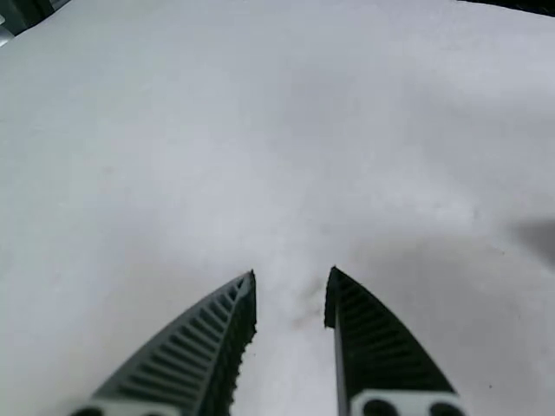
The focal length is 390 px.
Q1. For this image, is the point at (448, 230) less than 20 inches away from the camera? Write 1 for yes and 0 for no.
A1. 1

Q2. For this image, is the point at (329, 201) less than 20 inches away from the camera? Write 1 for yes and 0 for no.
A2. 1

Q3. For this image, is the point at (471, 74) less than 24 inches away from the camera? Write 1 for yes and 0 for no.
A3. 1

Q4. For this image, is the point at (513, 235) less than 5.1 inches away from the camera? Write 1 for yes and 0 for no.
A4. 0

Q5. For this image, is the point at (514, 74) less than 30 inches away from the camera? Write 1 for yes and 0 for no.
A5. 1

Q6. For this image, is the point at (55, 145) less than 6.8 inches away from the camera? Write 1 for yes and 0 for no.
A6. 0

